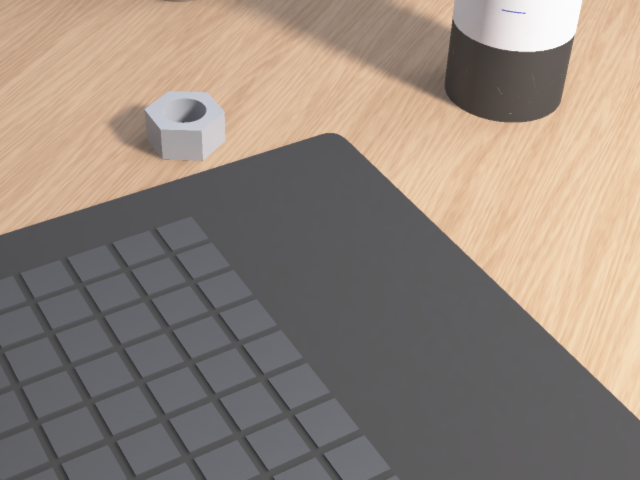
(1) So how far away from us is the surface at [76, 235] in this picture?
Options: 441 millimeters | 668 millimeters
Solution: 441 millimeters
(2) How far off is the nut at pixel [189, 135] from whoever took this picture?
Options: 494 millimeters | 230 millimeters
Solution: 494 millimeters
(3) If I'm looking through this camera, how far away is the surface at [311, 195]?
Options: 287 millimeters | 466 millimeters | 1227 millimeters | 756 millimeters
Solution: 466 millimeters
